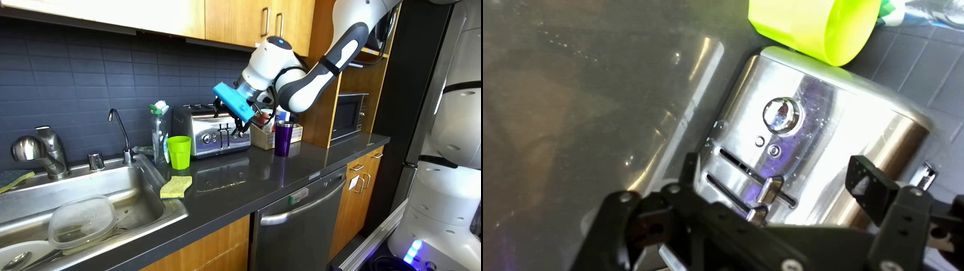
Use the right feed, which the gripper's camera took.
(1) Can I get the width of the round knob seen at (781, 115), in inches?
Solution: around 1.4 inches
